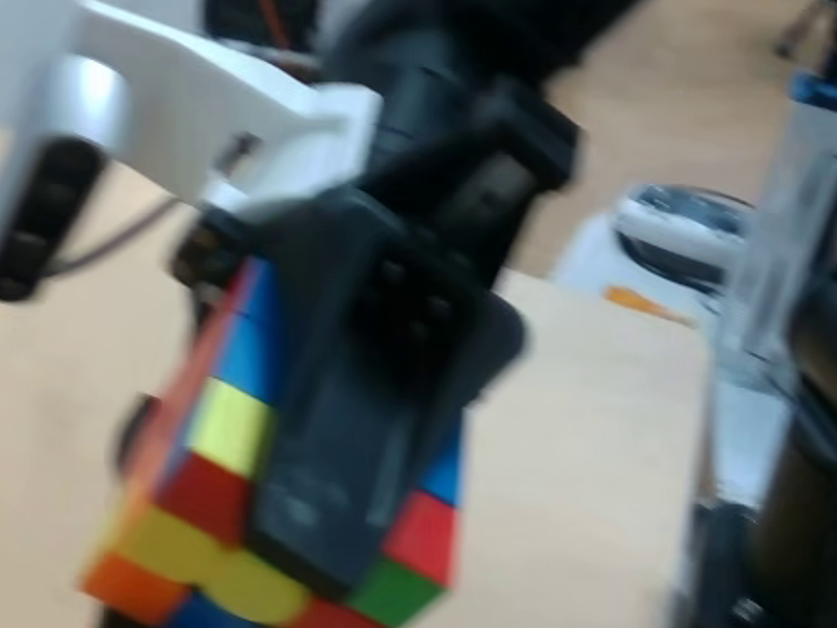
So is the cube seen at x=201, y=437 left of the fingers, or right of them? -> Left, no doubt.
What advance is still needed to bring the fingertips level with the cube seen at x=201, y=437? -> 5.8 centimeters along the approach axis.
